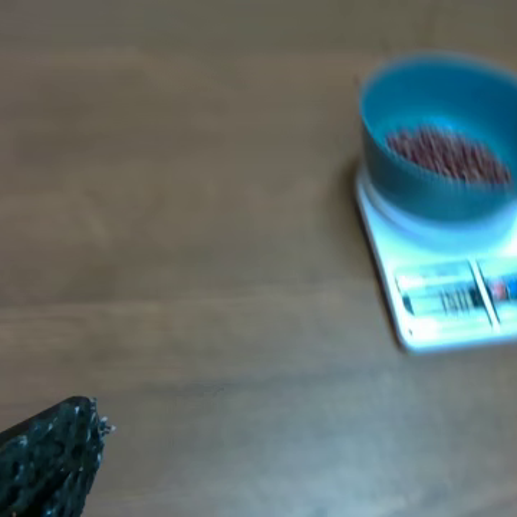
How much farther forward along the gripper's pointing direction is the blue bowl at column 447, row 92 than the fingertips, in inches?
15
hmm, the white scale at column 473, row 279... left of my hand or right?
right
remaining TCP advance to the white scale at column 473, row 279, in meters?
0.26
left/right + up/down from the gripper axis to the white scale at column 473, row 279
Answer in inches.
right 5 / down 4
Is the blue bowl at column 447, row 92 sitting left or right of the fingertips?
right
